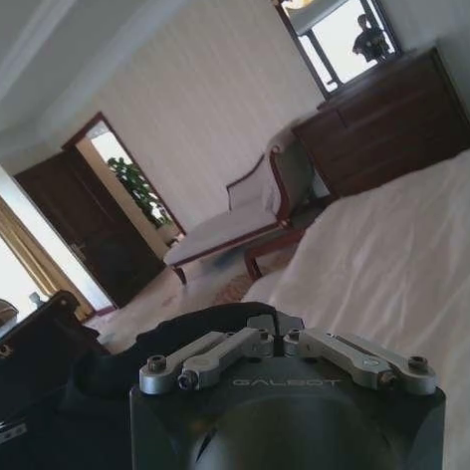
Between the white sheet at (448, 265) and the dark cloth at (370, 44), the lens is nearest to the white sheet.
